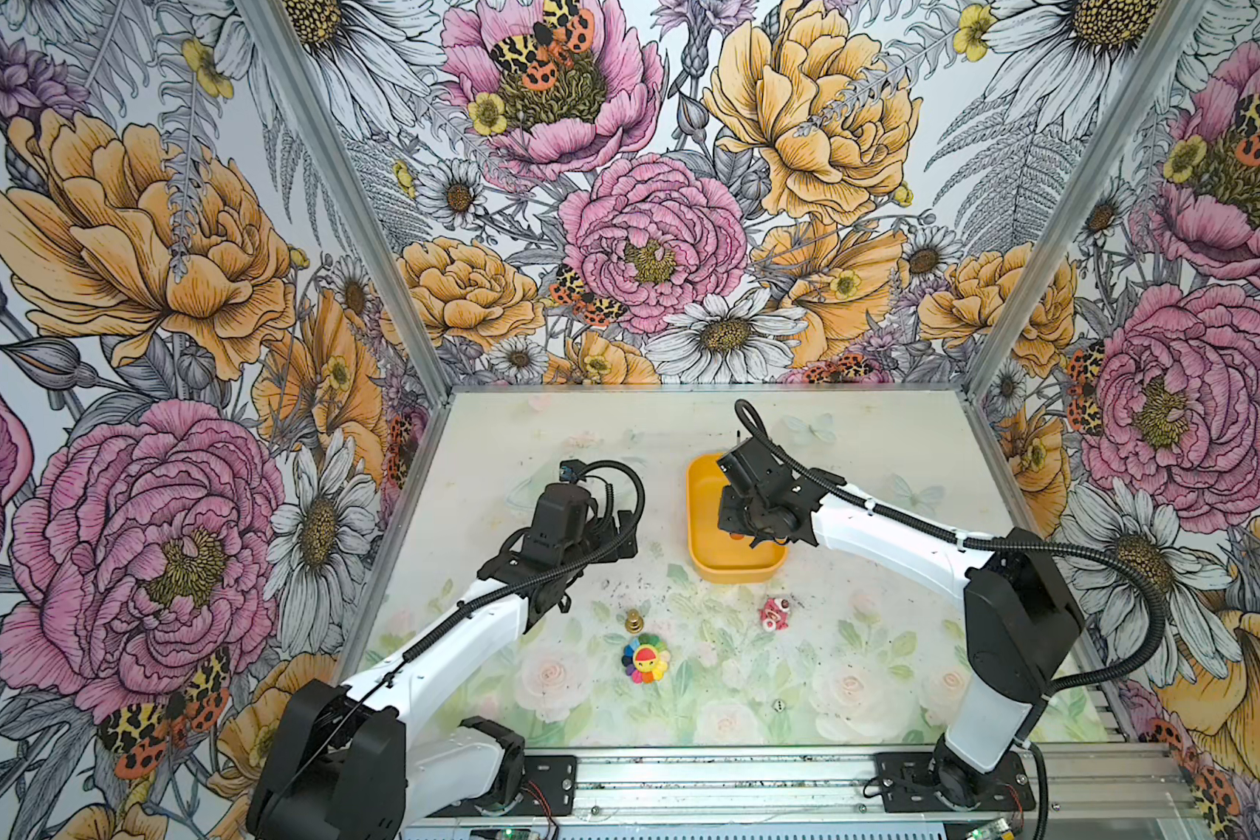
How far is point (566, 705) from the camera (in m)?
0.825
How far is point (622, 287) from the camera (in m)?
1.081
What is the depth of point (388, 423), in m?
1.065
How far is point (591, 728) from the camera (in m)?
0.804
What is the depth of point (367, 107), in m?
0.839
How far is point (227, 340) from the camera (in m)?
0.689
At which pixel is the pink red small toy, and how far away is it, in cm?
(773, 613), 86.4 cm
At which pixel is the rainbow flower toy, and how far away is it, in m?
(645, 657), 0.851 m
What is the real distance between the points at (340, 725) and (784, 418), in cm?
93.8
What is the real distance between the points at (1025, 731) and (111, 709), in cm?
92.1
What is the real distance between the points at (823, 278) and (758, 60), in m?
0.393
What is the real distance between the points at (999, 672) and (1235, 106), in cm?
75.8
